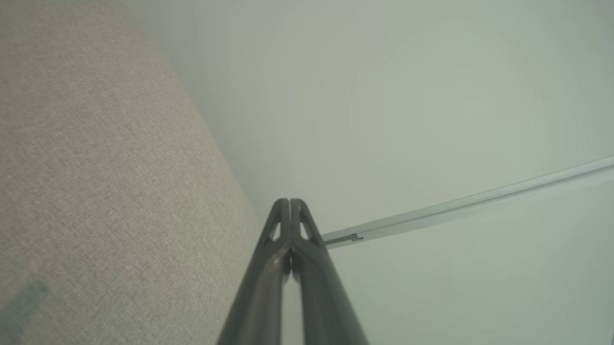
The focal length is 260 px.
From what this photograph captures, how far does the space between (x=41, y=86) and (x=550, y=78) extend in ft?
2.831

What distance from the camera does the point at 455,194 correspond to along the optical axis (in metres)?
0.722

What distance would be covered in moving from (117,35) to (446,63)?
0.615 meters

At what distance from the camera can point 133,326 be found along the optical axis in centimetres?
16.8

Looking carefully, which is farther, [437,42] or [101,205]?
[437,42]

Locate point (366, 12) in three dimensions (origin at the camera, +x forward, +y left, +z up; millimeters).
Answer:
(563, -126, 338)

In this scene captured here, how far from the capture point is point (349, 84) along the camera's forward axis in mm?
624

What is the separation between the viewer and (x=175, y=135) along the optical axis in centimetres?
30.6

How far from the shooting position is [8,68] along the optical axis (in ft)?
0.516

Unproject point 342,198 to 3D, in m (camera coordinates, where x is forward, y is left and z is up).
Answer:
(0.746, -0.100, -0.074)

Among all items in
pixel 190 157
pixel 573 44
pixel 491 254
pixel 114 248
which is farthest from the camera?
pixel 491 254

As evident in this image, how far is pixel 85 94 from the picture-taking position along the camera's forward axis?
208 millimetres

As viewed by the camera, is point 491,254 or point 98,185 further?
point 491,254

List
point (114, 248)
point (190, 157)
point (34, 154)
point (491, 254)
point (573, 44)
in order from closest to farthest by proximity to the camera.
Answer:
point (34, 154) < point (114, 248) < point (190, 157) < point (573, 44) < point (491, 254)

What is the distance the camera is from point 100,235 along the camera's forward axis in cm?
17.3

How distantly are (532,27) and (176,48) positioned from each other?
0.785 m

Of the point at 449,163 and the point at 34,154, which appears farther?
the point at 449,163

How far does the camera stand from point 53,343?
4.87 inches

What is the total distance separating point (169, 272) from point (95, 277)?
0.208ft

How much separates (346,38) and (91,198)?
22.42 inches

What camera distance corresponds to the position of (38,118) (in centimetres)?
16.3

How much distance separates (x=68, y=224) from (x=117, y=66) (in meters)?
0.180

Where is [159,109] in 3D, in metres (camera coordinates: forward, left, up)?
(0.297, 0.173, 0.074)
